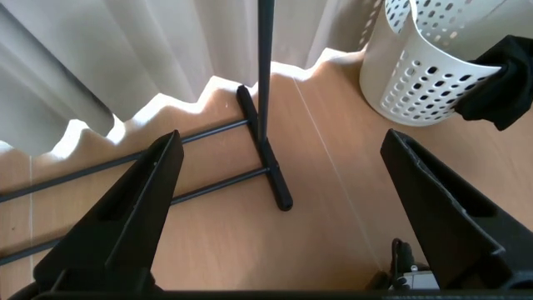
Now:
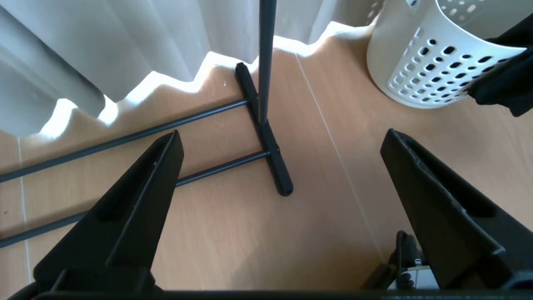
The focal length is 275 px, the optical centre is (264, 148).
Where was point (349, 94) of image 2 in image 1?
[344, 114]
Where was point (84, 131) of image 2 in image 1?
[93, 150]
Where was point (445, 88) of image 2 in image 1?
[433, 106]
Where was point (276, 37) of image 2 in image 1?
[274, 61]
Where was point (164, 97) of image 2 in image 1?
[169, 118]
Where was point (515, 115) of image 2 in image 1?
[499, 129]
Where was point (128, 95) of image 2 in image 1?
[136, 115]
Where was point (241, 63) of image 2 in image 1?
[242, 86]
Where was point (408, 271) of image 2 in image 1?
[404, 276]
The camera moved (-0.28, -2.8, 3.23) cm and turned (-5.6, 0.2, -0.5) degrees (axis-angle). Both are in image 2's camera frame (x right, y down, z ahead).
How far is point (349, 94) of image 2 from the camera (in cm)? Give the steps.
Match in image 1: (344, 114)
Lens distortion: small
With the camera's turn undone = (344, 114) rotated by (5.6, -0.2, 0.5) degrees = (345, 87)
Parallax in y = 87 − 94 = -7 px, too small to triangulate
Depth ≈ 80.6 cm
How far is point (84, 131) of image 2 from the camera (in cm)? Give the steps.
Match in image 1: (93, 150)
Lens distortion: small
With the camera's turn undone = (93, 150) rotated by (5.6, -0.2, 0.5) degrees = (91, 122)
Parallax in y = 122 − 131 = -9 px, too small to triangulate
Depth ≈ 74.7 cm
